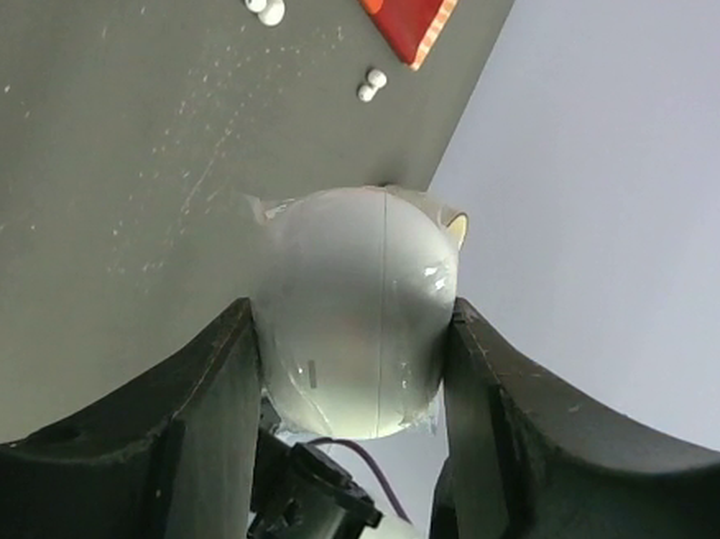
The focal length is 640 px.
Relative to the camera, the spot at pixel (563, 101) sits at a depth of 77.3 cm.
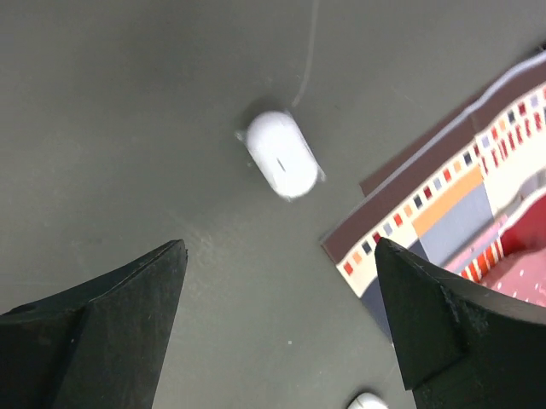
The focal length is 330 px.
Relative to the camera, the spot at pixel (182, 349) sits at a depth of 28.1 cm.
